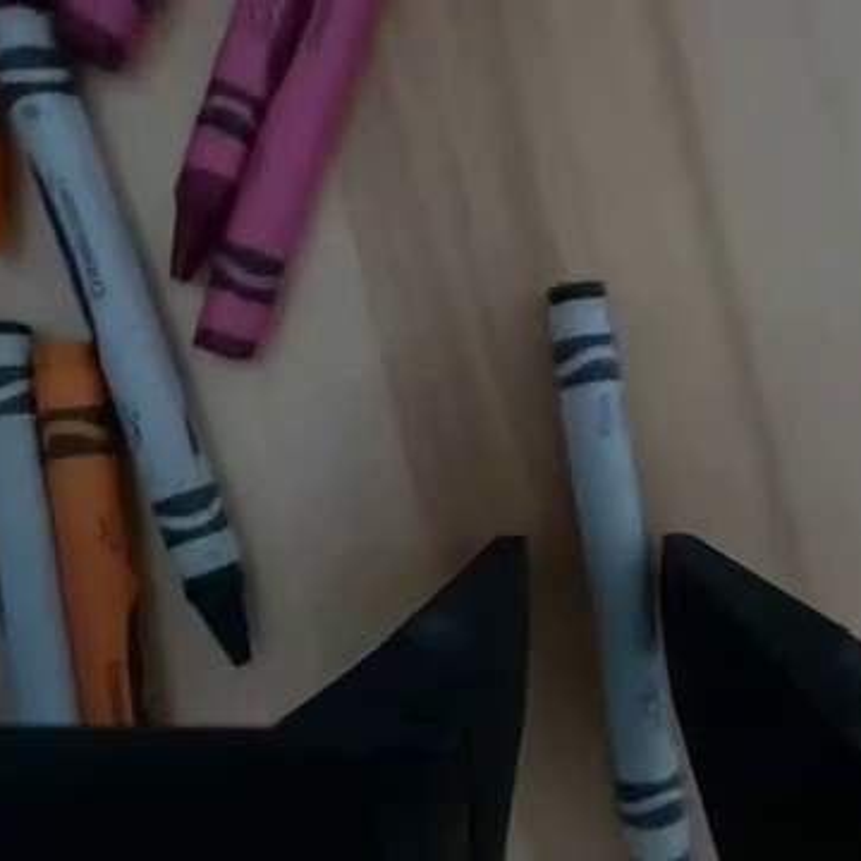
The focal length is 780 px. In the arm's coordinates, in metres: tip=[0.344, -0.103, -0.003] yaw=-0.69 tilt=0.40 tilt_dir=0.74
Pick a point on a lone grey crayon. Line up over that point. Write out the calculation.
Lone grey crayon: at (591, 455)
Going straight down, the gripper lands at: (596, 566)
Gap right in the image ≈ -0.001 m
Gap up in the image ≈ 0.016 m
Image right, in the arm's axes = (cos(yaw), sin(yaw)) = (cos(-0.69), sin(-0.69)) = (0.771, -0.637)
Image up, in the arm's axes = (-sin(yaw), cos(yaw)) = (0.637, 0.771)
Move = gap right × image right + gap up × image up = -0.001 × (0.771, -0.637) + 0.016 × (0.637, 0.771) = (0.009, 0.013) m
Target = tip + move = (0.344, -0.103) + (0.009, 0.013) = (0.353, -0.090) m
Distance to move = √(0.009² + 0.013²) = 0.016 m
Lined up before the move (within 0.02 m)? 0.016 < 0.02, so yes
